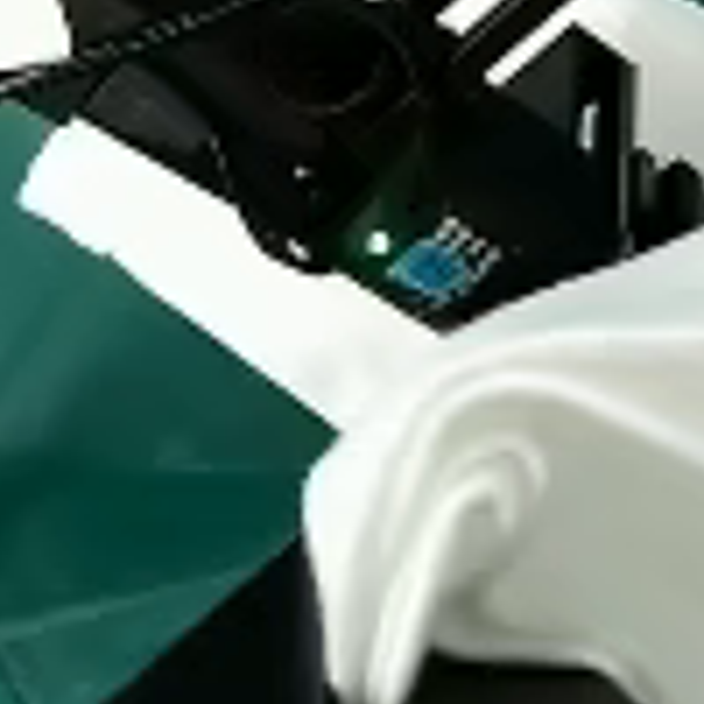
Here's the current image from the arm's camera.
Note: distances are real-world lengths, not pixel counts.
The direct distance between point (x=320, y=249) and point (x=24, y=320) works out to 332 mm.
From point (x=109, y=672) to point (x=214, y=45) it is 347 mm.
In this image, the depth of point (x=468, y=193) is roughly 379 mm.
Of point (x=320, y=249) and point (x=242, y=545), the lower depth value goes to point (x=320, y=249).
Of the two, point (x=482, y=186) and point (x=109, y=672), the one nearest the camera is point (x=482, y=186).
Point (x=214, y=45) has a depth from the camera of 347 mm.
The depth of point (x=24, y=320) is 682 mm.
